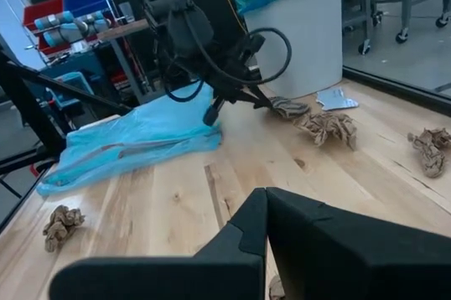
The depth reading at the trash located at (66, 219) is 397 millimeters.
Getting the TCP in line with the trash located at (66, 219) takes 266 millimeters left and 178 millimeters down.
